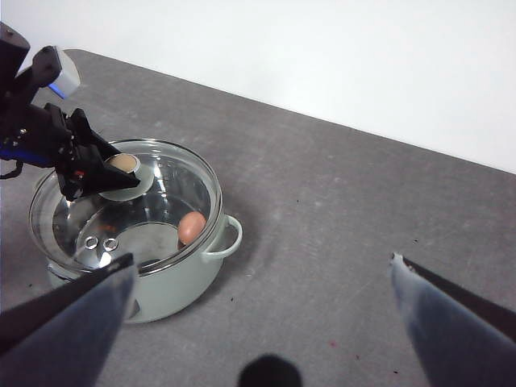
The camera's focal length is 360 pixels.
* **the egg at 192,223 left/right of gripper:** left
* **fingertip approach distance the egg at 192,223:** 37cm
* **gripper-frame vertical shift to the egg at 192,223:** 17cm down
